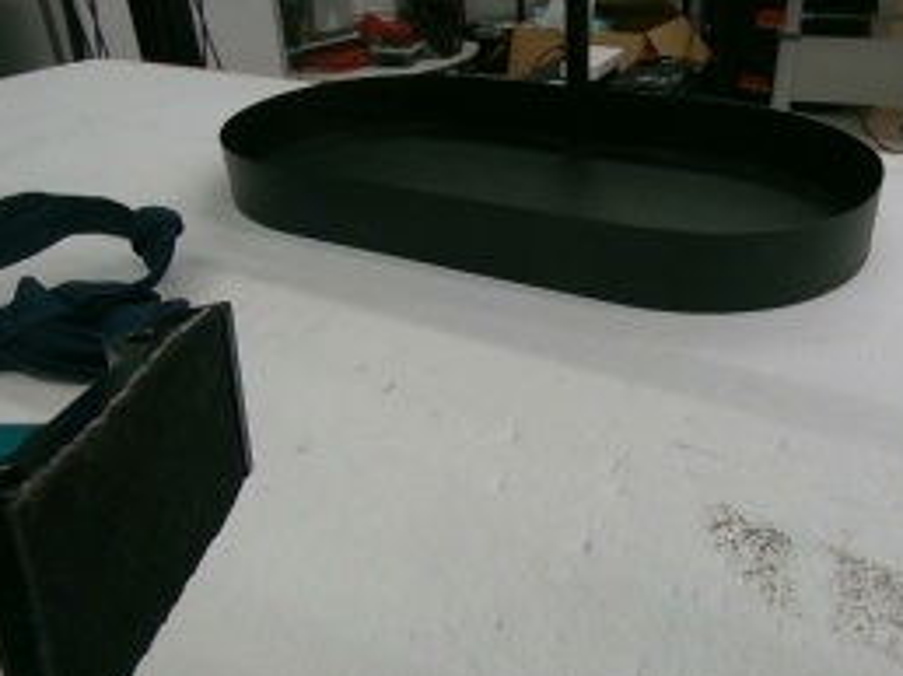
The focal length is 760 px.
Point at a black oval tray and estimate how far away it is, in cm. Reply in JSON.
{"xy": [649, 201], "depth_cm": 34.3}
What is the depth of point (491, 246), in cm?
27.4
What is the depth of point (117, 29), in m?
1.708
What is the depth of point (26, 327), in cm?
22.6
